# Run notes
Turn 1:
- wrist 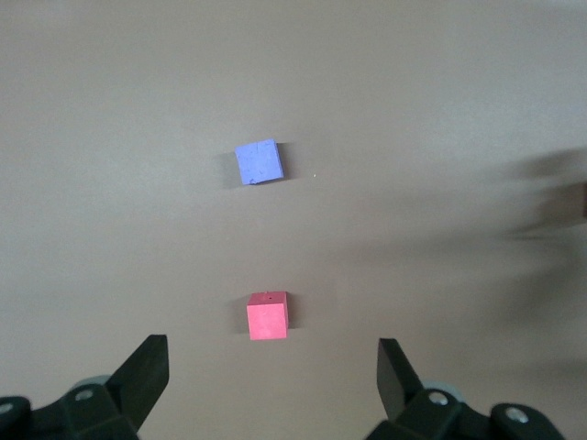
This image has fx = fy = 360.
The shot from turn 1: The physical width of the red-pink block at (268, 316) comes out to 6.5 cm.
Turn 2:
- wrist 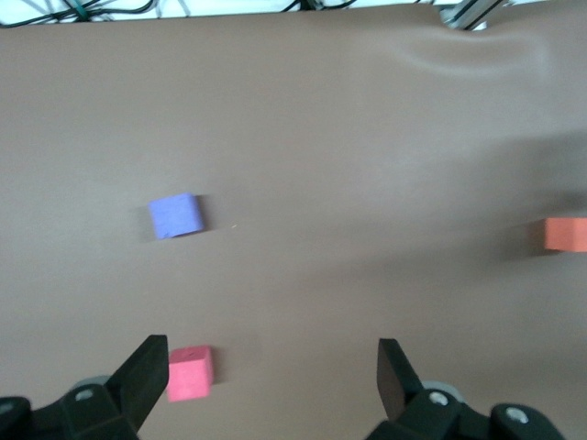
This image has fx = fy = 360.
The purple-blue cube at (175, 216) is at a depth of 54.0 cm.
